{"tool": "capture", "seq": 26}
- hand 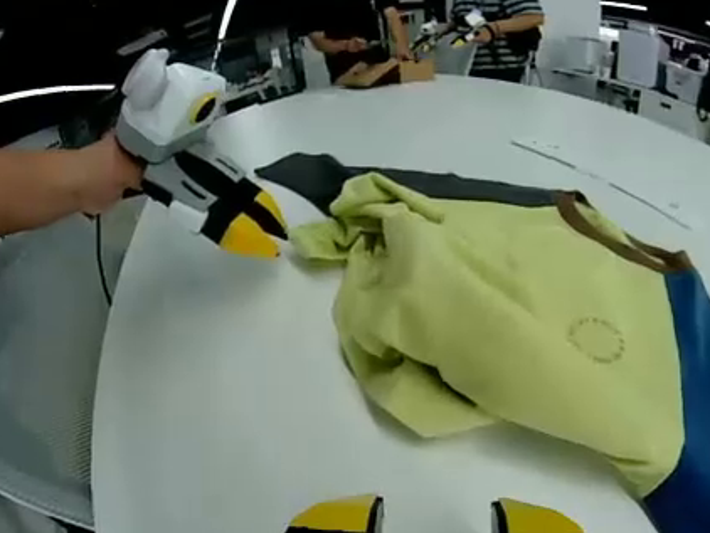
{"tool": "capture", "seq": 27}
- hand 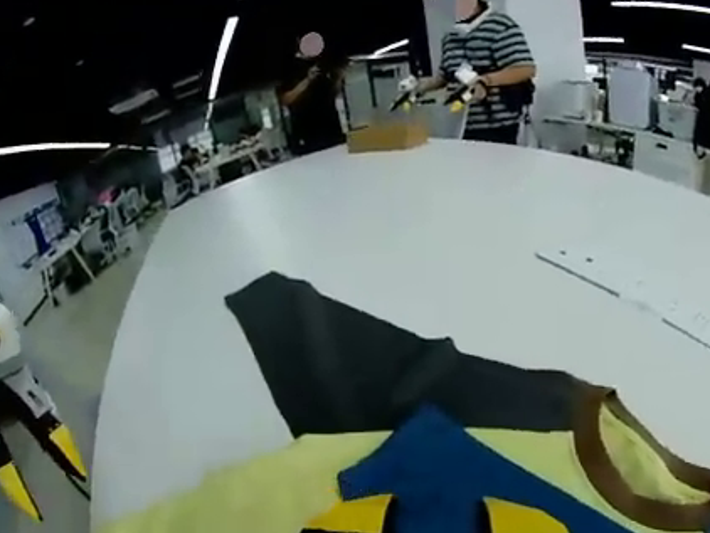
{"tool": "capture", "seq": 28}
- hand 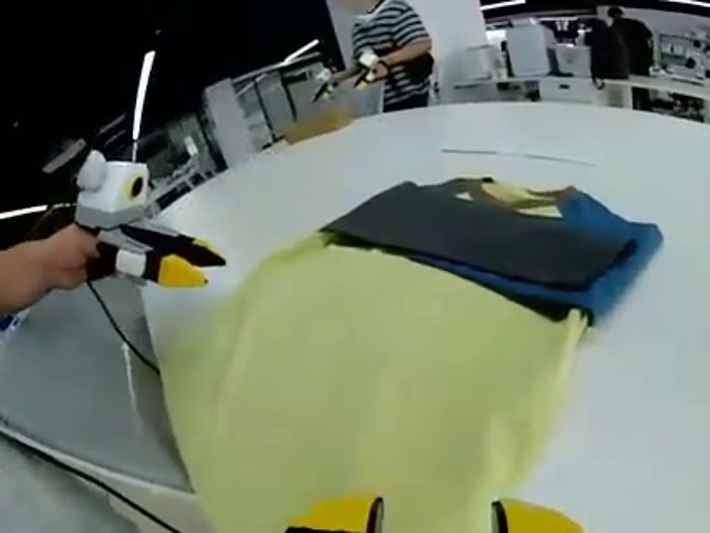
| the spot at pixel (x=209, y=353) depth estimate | 30.7 centimeters |
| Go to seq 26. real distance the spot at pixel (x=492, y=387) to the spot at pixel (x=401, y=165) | 35.2 centimeters |
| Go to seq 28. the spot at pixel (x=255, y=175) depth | 110.5 centimeters |
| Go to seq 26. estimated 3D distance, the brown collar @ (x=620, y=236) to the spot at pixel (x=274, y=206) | 29.0 centimeters |
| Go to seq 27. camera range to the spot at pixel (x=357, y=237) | 55.0 centimeters |
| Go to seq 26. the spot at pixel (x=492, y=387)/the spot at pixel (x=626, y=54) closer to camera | the spot at pixel (x=492, y=387) |
